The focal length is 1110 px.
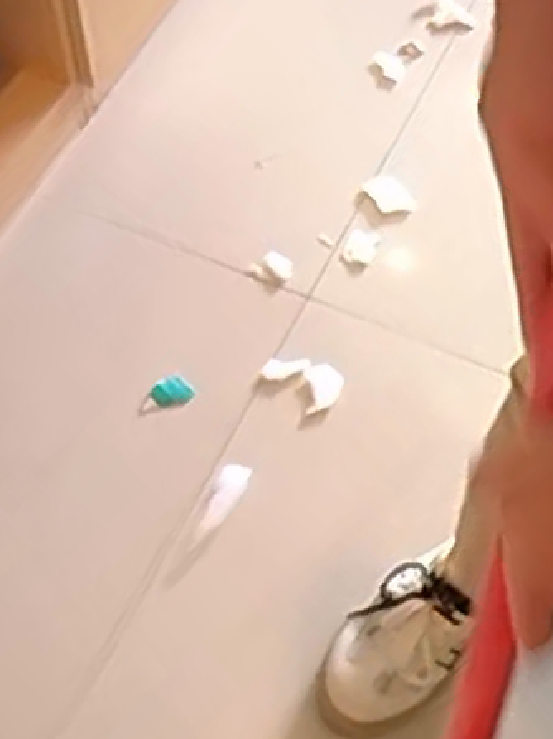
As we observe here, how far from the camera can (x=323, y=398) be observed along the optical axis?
3.919 ft

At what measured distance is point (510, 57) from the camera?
364 mm

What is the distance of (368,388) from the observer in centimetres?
120.9

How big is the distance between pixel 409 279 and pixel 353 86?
0.320 m

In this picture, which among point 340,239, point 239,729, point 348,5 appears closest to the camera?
point 239,729

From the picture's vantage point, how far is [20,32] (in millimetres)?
1446

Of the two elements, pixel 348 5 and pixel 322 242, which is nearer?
pixel 322 242

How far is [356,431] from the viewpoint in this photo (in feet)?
3.875

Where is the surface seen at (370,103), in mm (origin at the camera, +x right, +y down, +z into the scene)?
(124, -349, 1433)

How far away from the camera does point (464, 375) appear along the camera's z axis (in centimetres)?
123.3

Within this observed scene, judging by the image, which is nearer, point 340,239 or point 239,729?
point 239,729

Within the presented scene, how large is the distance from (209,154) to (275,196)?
0.347 feet

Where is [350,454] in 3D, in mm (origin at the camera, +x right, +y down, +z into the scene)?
(75, 85, 1167)

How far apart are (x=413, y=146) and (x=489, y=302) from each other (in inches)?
9.18

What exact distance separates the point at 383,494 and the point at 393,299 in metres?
0.250

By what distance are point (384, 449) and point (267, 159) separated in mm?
439

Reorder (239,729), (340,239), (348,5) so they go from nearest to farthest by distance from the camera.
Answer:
1. (239,729)
2. (340,239)
3. (348,5)

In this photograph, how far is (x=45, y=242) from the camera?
133.1 centimetres

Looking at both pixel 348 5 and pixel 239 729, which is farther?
pixel 348 5

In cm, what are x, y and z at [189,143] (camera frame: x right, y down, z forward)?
(-11.3, -29.3, 141.5)

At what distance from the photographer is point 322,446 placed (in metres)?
1.168

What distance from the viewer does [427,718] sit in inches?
41.35

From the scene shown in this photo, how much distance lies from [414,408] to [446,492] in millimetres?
102
